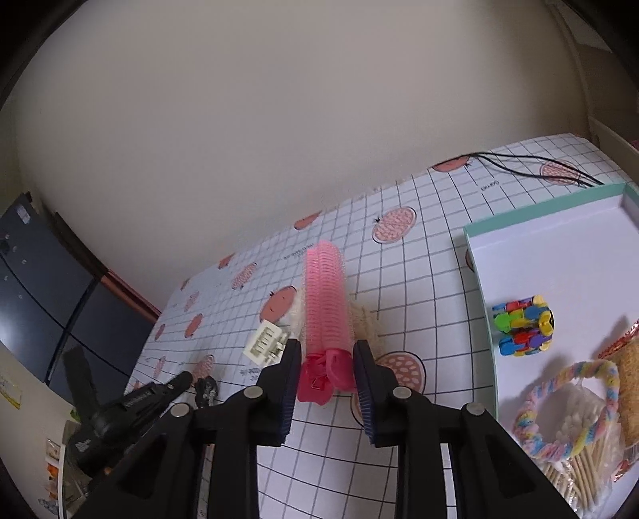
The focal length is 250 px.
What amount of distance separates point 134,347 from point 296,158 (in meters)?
1.604

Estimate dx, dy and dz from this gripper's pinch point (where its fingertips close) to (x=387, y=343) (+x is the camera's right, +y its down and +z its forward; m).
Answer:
(0.057, 0.019, 0.085)

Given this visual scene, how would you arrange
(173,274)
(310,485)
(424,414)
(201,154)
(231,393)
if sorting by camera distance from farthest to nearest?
(173,274)
(201,154)
(231,393)
(310,485)
(424,414)

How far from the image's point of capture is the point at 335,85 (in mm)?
315

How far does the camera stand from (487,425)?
0.055m

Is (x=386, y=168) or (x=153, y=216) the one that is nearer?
(x=386, y=168)

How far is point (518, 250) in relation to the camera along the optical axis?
176 millimetres

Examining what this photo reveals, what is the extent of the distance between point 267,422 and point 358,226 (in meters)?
0.331

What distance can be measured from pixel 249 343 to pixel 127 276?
4.646 feet

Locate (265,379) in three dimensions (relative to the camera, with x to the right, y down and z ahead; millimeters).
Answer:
(-23, 38, 88)

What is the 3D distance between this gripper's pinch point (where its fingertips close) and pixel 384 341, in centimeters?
10.5

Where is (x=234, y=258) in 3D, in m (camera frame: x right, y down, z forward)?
(-0.234, -0.061, 0.611)

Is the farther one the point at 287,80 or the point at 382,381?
the point at 287,80

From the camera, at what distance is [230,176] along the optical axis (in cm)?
50.1

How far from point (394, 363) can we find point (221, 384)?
25.5cm

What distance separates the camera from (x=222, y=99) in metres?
0.357

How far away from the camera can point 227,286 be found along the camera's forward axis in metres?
0.525

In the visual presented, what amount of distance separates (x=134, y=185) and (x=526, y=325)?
0.938 m

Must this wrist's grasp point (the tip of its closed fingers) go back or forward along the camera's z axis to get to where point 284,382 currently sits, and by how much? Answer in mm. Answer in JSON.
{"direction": "back", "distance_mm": 44}

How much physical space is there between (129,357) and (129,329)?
195mm

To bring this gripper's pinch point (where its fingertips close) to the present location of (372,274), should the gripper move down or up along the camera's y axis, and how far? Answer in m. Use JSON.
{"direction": "up", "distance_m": 0.044}

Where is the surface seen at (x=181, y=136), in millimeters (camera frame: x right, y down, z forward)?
(-339, -344, 434)

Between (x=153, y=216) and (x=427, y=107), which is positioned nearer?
(x=427, y=107)

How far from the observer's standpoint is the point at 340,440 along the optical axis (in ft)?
0.574

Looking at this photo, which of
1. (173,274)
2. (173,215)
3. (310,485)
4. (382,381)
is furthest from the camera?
(173,274)

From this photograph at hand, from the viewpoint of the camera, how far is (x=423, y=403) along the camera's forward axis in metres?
0.070

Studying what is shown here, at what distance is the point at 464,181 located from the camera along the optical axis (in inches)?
11.18
